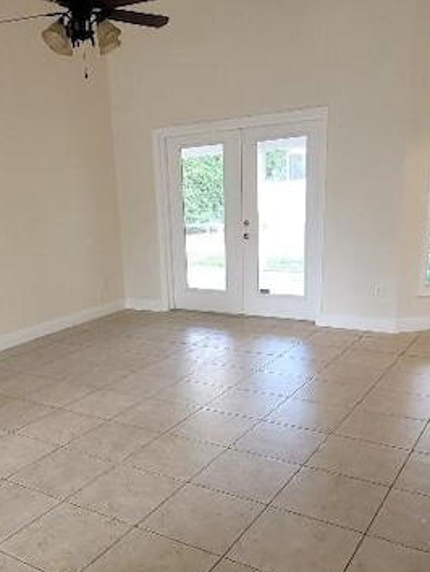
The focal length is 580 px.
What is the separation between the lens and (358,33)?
5497 millimetres

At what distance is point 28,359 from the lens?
5.13m

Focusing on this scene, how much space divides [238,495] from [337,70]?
4189 millimetres

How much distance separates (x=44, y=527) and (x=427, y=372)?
319cm

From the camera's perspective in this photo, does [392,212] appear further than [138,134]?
No

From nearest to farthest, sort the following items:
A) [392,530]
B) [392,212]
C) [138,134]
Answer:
1. [392,530]
2. [392,212]
3. [138,134]

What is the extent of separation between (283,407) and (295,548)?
1559 mm

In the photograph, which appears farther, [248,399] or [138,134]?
[138,134]

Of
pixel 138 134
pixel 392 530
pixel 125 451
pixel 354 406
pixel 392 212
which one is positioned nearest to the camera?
pixel 392 530

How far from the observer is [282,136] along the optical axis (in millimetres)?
6056

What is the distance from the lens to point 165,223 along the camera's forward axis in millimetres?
6761

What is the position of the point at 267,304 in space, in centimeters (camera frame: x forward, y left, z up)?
(641, -53, -26)

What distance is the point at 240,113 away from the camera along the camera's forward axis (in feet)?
20.2

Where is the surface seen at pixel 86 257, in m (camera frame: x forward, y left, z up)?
(6.51, 1.48, 0.27)

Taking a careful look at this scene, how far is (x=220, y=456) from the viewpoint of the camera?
3.14 m

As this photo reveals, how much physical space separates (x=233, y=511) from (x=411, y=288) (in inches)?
145

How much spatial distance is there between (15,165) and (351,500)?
446 cm

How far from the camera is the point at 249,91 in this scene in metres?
6.08

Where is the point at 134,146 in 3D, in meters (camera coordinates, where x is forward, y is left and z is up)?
(6.78, 0.95, 1.51)

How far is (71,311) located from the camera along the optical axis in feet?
20.8

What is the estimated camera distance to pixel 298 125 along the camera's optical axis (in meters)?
5.93

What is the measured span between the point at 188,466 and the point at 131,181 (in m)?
4.48
